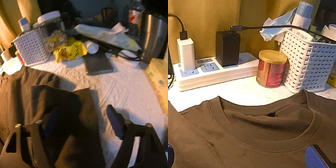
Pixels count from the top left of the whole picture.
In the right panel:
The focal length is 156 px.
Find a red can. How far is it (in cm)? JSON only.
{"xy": [272, 69], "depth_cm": 28.7}
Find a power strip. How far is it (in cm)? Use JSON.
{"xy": [216, 72], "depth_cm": 29.5}
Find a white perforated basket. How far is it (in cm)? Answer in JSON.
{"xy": [308, 60], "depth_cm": 25.3}
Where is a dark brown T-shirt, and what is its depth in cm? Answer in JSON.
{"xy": [241, 161], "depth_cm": 18.3}
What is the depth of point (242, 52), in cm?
36.5
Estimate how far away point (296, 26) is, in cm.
26.0
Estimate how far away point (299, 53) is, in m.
0.258
